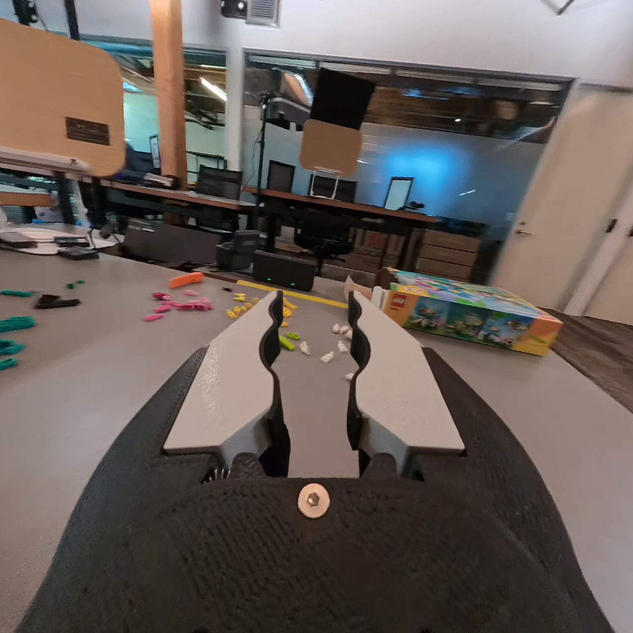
### distance from camera to the spot at (586, 255)?
333.2 centimetres

### what depth is the spot at (326, 449) at
20.1 centimetres

### Estimate depth: the spot at (584, 404).
31.5 centimetres

